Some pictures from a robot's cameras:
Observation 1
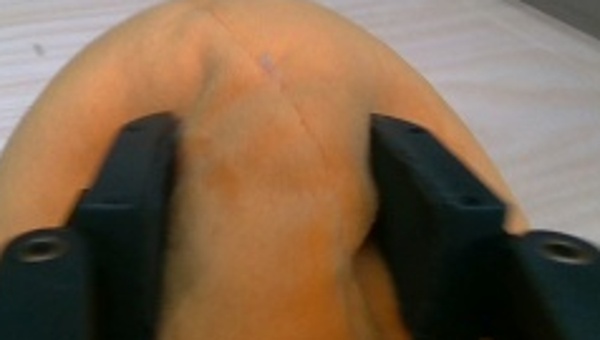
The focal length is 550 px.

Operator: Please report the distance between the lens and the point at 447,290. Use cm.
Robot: 8.2
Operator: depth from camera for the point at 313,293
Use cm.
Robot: 8.5
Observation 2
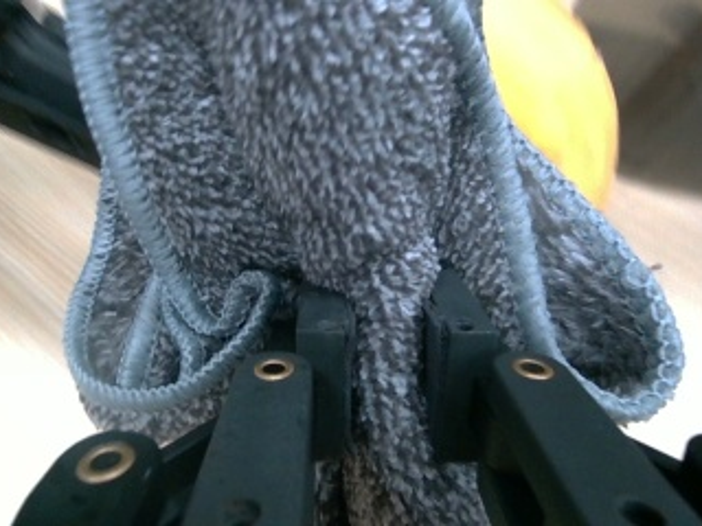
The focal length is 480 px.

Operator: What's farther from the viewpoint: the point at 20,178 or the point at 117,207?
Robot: point at 20,178
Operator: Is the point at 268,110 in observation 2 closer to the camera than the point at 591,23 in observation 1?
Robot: Yep.
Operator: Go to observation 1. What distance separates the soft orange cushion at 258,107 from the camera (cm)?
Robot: 9.8
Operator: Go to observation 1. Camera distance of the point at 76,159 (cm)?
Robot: 10.3
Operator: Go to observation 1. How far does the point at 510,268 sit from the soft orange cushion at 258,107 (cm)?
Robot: 4.7
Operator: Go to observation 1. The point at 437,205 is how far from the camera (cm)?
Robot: 8.0
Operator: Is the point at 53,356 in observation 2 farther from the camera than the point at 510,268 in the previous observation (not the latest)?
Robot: Yep.
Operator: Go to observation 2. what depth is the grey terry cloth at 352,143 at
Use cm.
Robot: 7.6
